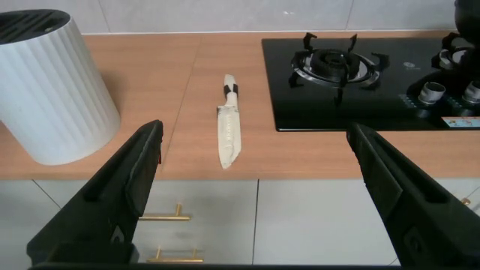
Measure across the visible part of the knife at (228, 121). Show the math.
Real span ≈ 4.2 cm
Edge pixels: (217, 122), (239, 121)
Apparent span = √((239 − 217)² + (122 − 121)²) = 22 px
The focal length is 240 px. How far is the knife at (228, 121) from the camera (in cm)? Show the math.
Depth = focal length × real span ÷ apparent span = 240 × 4.2 ÷ 22 = 45.8 cm
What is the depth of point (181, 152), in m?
0.429
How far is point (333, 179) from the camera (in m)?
0.425
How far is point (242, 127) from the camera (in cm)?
47.4
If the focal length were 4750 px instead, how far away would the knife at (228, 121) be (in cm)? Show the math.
Depth = focal length × real span ÷ apparent span = 4750 × 4.2 ÷ 22 = 906.8 cm
